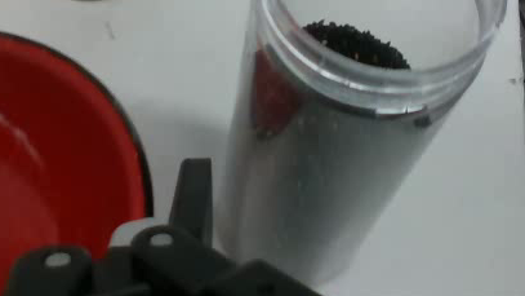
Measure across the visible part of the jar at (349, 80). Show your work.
Real size ≈ 5.8 cm
Endpoints: (244, 42), (448, 117)
Apparent size = √((448 − 244)² + (117 − 42)²) = 217 px
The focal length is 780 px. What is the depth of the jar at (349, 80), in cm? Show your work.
Depth = focal length × real size / apparent size = 780 × 5.8 / 217 = 20.8 cm
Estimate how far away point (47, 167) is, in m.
0.33
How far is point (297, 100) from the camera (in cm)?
20.1
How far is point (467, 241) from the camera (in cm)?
34.9
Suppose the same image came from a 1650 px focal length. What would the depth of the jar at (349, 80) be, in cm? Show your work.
Depth = focal length × real size / apparent size = 1650 × 5.8 / 217 = 44.1 cm
